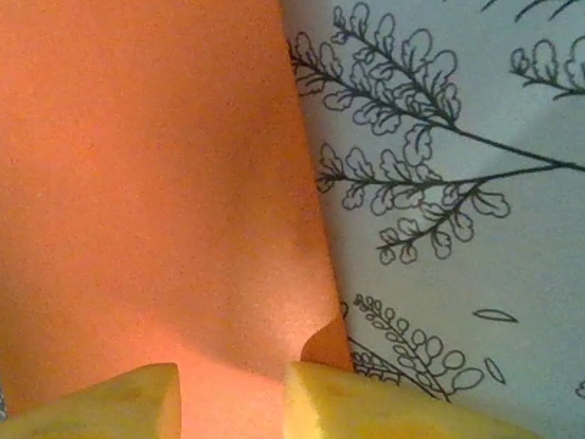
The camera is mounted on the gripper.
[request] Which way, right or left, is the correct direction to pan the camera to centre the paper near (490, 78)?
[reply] right
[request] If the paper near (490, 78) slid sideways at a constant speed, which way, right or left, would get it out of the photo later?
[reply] left
